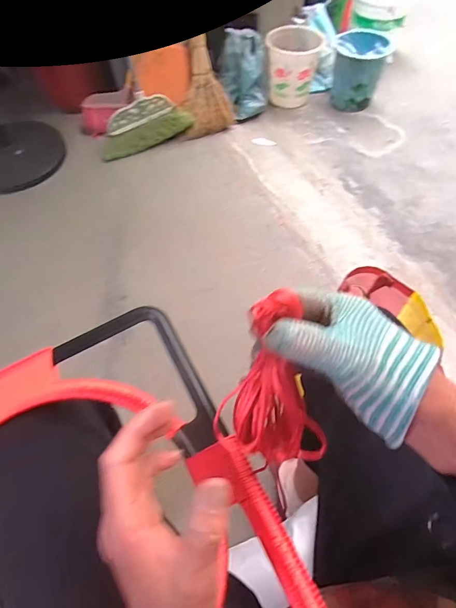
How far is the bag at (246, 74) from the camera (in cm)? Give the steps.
Opposite edges: (242, 29), (244, 121)
Actual span: about 37.0 cm
Span in the image = sqrt((244 - 242)^2 + (121 - 29)^2) = 92 px
Focal length: about 370 px
Distance from the camera = focal length * actual span / span in the image = 370 * 37.0 / 92 = 148.8 cm
